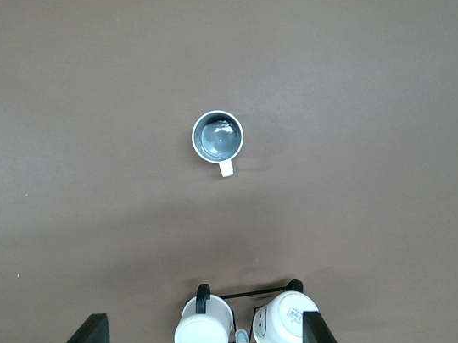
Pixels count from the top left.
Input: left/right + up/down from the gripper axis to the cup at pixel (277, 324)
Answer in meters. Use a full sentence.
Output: Aligning the claw with the cup at pixel (277, 324) in the gripper's frame takes 0.092 meters right and 0.177 meters down.
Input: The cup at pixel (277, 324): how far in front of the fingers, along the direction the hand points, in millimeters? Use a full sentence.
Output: The gripper's remaining advance to be level with the cup at pixel (277, 324) is 329 millimeters.
